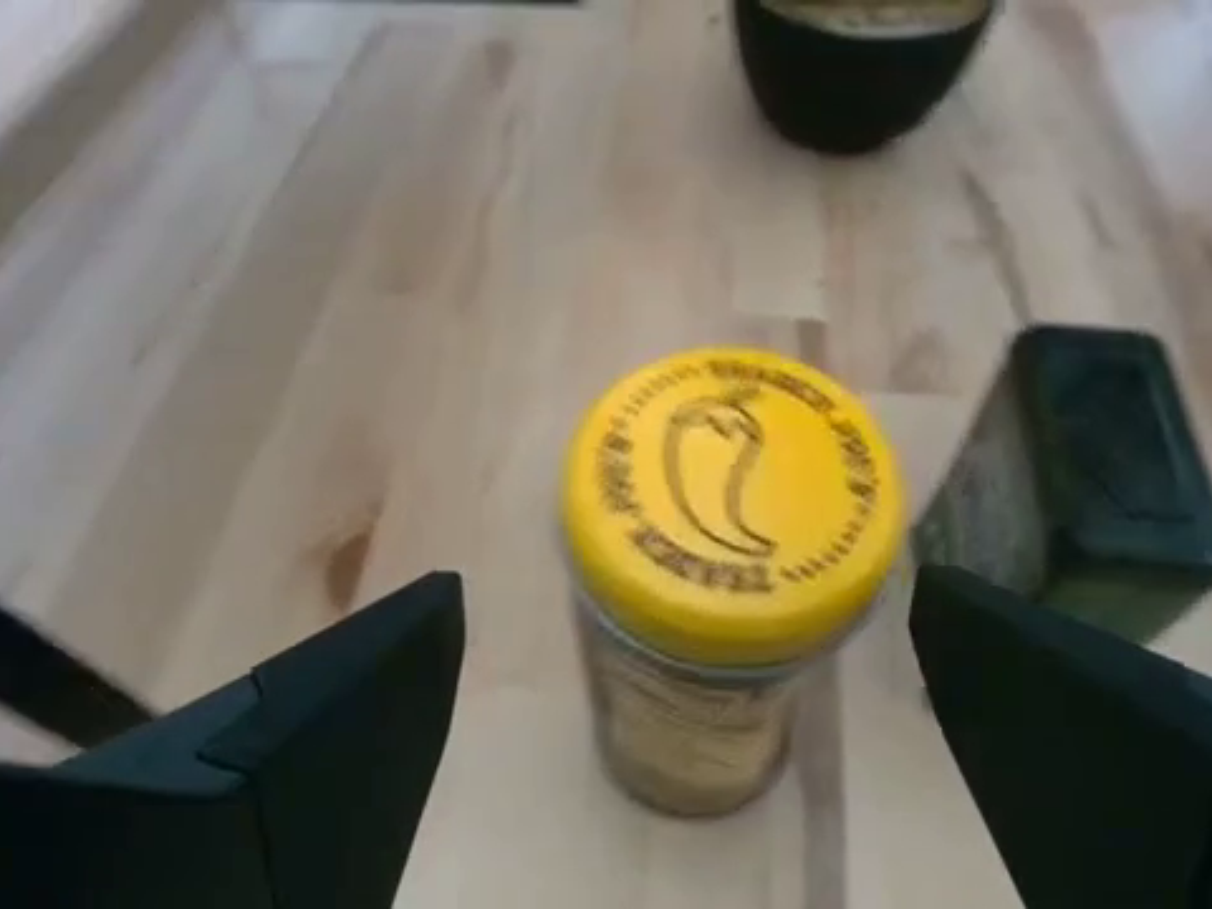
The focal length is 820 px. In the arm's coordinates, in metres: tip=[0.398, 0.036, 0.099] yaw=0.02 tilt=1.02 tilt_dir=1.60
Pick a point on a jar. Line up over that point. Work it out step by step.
Jar: pixel (730, 579)
Where the gripper would land: (701, 606)
Offset right in the picture ≈ 0.004 m
Offset up in the picture ≈ 0.000 m
Picture right, in the arm's axes = (cos(yaw), sin(yaw)) = (cos(0.02), sin(0.02)) = (1.000, 0.020)
Picture up, in the arm's axes = (-sin(yaw), cos(yaw)) = (-0.020, 1.000)
Move = offset right × picture right + offset up × picture up = 0.004 × (1.000, 0.020) + 0.000 × (-0.020, 1.000) = (0.004, 0.000) m
New position = tip + move = (0.398, 0.036) + (0.004, 0.000) = (0.402, 0.036) m
Distance to move = √(0.004² + 0.000²) = 0.004 m
Lined up already (within 0.02 m)? 0.004 < 0.02, so yes
